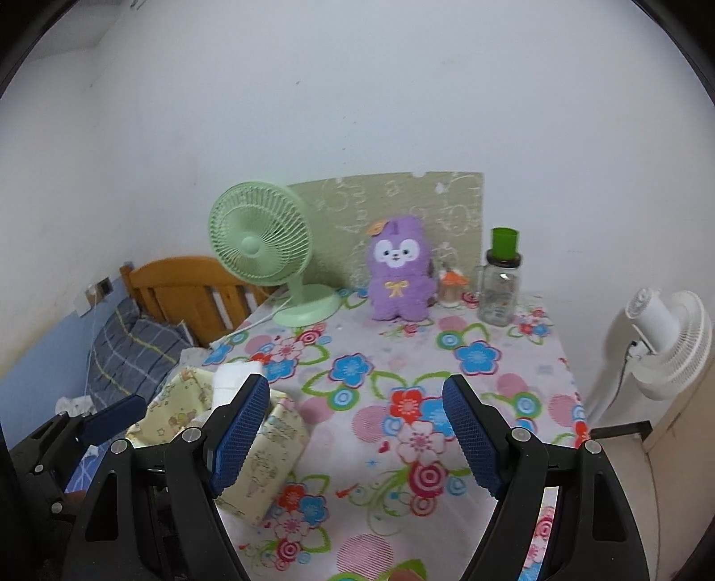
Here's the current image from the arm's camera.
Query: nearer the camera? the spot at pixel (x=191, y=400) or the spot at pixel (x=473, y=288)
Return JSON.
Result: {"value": "spot at pixel (x=191, y=400)"}
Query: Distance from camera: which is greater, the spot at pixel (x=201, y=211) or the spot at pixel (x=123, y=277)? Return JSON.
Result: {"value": "spot at pixel (x=123, y=277)"}
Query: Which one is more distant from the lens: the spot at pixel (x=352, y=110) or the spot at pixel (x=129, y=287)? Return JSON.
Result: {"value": "spot at pixel (x=129, y=287)"}
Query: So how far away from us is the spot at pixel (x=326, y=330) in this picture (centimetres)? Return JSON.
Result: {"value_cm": 58.4}
